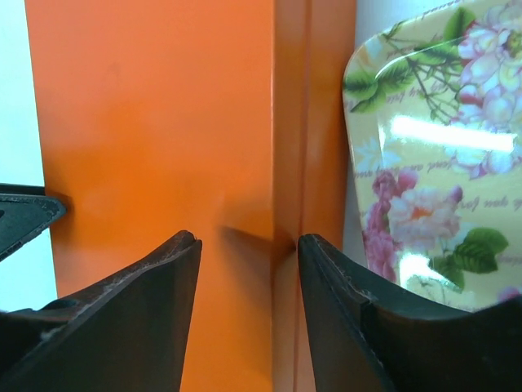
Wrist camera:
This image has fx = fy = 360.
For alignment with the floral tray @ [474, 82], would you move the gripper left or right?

Right.

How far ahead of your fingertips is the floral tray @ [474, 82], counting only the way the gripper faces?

About 0.052 m.

